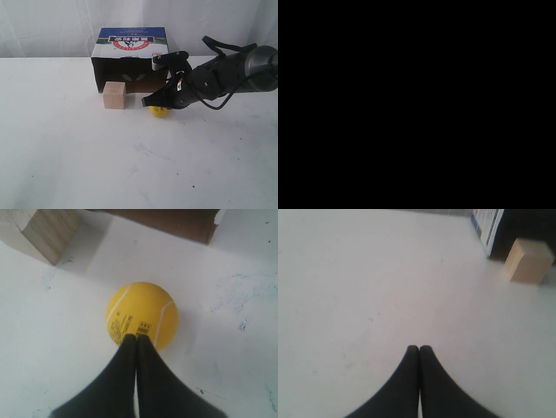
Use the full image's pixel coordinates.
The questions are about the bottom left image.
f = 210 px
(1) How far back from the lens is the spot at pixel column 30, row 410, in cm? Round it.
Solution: Approx. 18 centimeters
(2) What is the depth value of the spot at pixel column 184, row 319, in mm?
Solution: Approx. 207 millimeters
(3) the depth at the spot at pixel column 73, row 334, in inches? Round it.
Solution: Approx. 8 inches
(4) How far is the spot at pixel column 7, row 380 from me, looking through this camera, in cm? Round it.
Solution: Approx. 19 centimeters
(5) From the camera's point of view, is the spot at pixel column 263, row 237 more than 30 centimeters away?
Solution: No
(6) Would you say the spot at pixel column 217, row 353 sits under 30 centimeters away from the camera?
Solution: Yes
